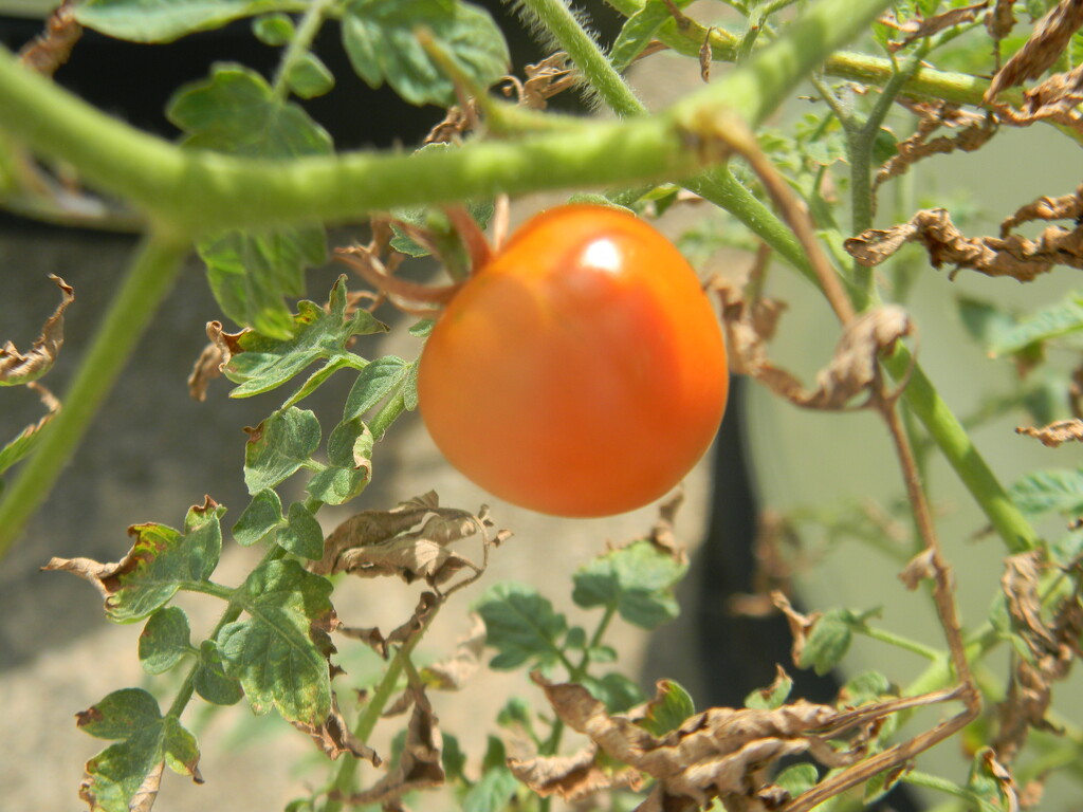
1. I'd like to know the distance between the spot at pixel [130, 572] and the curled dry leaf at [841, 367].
About 9.6 cm
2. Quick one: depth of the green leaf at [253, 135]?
About 15.6 cm
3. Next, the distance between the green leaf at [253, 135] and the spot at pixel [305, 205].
About 3.1 cm
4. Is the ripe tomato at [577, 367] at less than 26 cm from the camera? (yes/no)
Yes
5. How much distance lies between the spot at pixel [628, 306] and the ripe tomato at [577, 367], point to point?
About 0.9 cm
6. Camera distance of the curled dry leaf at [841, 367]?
About 14.4 cm
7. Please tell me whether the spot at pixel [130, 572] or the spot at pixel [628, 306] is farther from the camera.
The spot at pixel [130, 572]
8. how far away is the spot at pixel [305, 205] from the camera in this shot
About 12.9 cm
